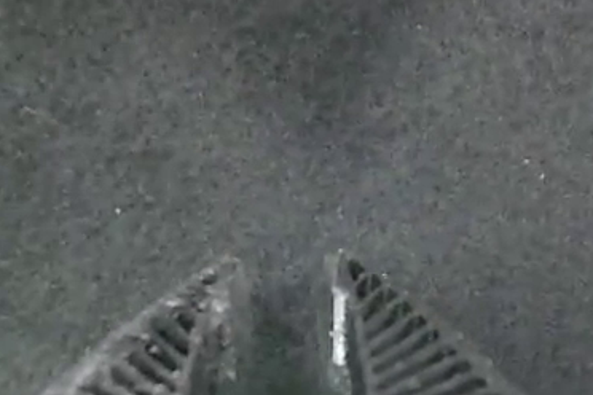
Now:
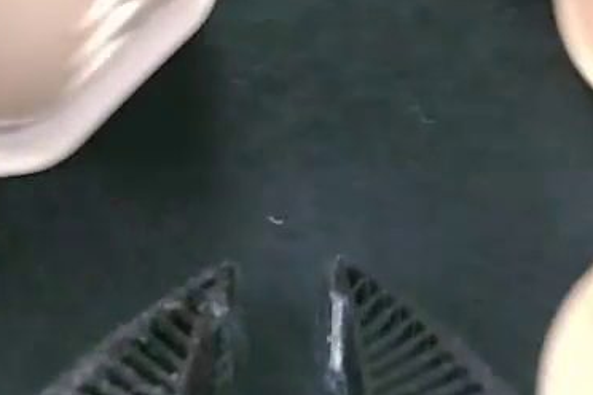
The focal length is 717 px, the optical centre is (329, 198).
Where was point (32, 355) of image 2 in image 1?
out of view
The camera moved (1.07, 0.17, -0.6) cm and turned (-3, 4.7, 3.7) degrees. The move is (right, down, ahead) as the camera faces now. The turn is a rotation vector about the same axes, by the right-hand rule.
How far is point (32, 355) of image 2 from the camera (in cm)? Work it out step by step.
Match in image 1: out of view, so can't triangulate
Depth by eye ≈ 16.1 cm
